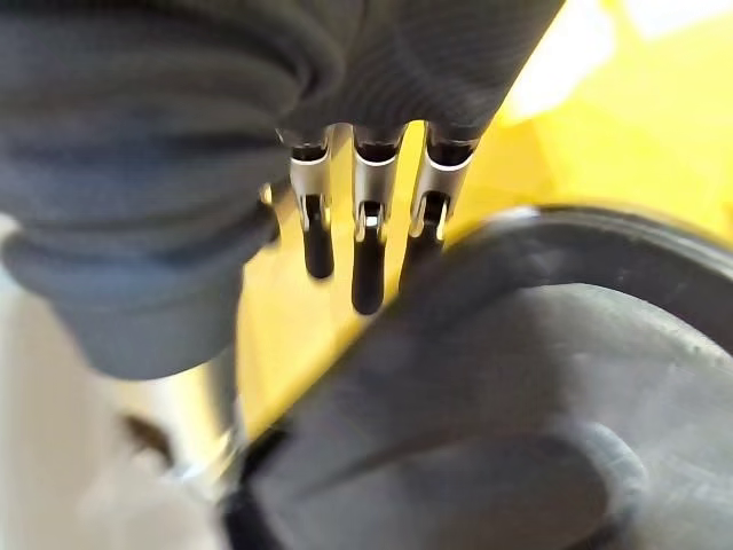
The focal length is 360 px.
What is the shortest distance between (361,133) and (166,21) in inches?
3.55

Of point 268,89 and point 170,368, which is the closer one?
point 268,89

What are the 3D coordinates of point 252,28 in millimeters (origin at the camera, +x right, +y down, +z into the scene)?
(-12, -32, 44)

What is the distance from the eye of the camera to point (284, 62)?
0.168 ft

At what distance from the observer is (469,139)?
0.110m

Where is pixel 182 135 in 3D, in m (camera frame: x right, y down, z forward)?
(-0.022, -0.021, 0.048)

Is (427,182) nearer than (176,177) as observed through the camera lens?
No

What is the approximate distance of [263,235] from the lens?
0.218 ft

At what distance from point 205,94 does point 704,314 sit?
0.169 m

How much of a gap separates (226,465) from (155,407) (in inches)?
1.36

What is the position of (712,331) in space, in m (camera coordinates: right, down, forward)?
(0.130, 0.014, 0.129)

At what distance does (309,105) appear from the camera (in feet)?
0.250

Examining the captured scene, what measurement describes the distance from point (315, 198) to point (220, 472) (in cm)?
10.3

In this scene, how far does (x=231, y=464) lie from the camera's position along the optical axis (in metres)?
0.107

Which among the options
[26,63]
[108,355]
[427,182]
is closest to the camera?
[26,63]

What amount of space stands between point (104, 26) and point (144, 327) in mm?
45

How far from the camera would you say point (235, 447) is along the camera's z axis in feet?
0.346

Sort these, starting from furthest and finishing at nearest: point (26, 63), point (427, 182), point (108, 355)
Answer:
point (427, 182), point (108, 355), point (26, 63)

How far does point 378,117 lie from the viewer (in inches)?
3.32

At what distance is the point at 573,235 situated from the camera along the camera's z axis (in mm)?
133

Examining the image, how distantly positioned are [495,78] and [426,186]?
6.0 cm

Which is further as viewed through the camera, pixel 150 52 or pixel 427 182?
pixel 427 182

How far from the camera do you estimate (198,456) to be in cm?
9.5
